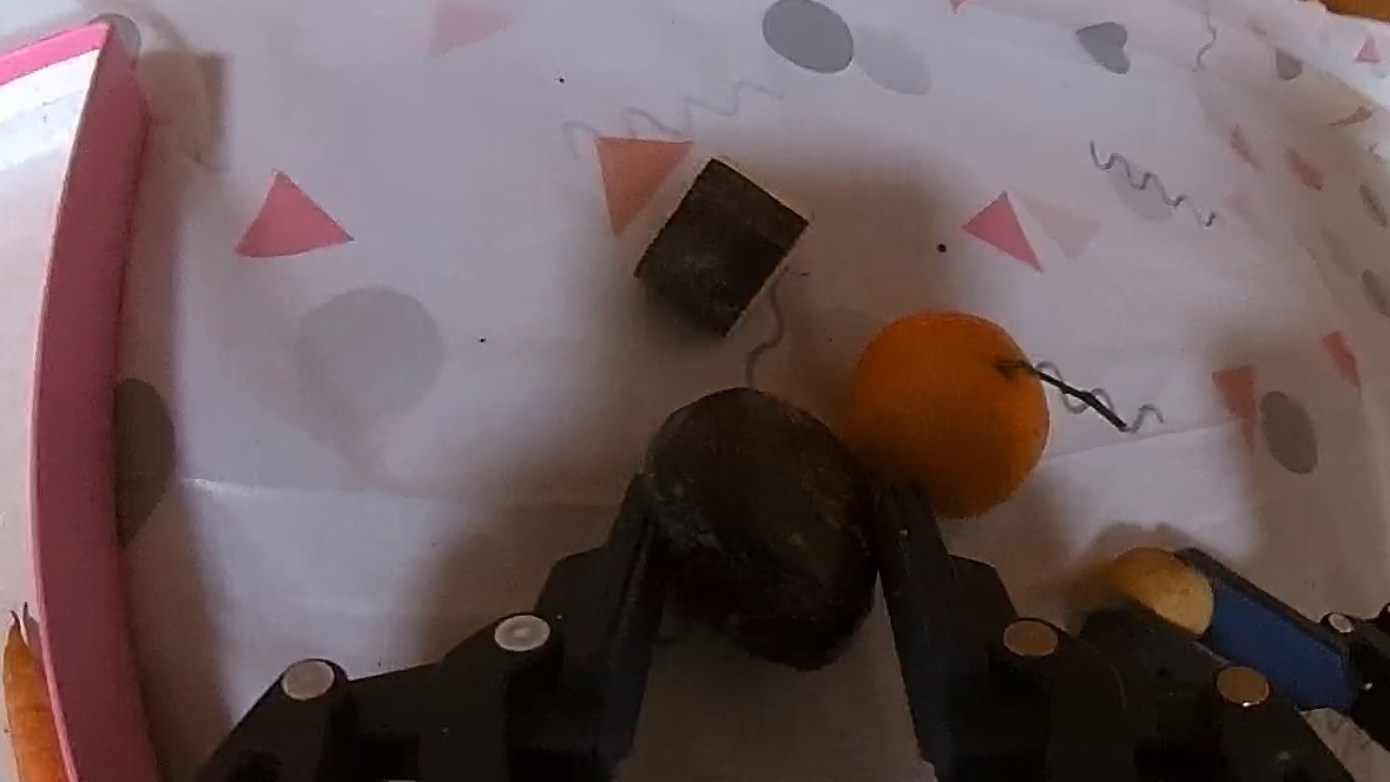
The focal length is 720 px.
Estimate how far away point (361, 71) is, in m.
0.159
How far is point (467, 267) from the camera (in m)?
0.141
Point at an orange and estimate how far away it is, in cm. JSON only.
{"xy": [939, 418], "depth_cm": 12.5}
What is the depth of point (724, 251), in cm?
13.0
